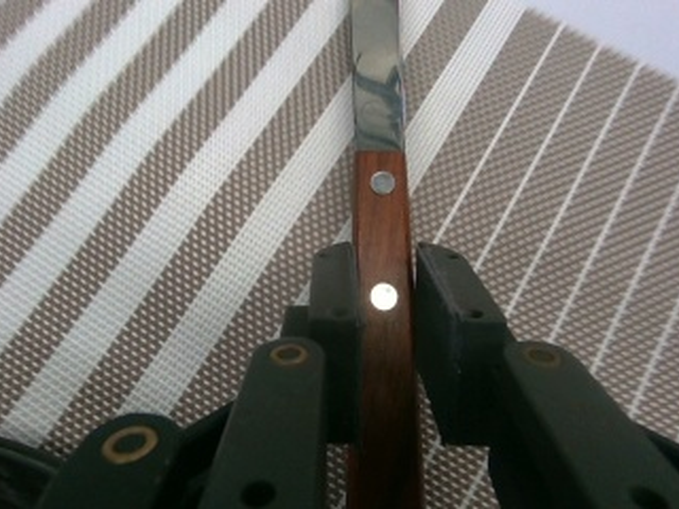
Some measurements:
closest to cam between the knife at (380, 181) and point (616, 49)?
=> The knife at (380, 181)
What's the range from the camera to point (578, 329)? Round it.
=> About 5 inches
Camera distance of point (138, 143)? Round it.
=> About 5 inches
Is the distance from the camera to point (387, 387) greater than the distance to point (130, 232)? (Y/N)
=> N
what is distance of point (24, 266) to the camera
Round it.
=> About 5 inches
Estimate the camera's range to point (206, 162). Round it.
=> About 5 inches
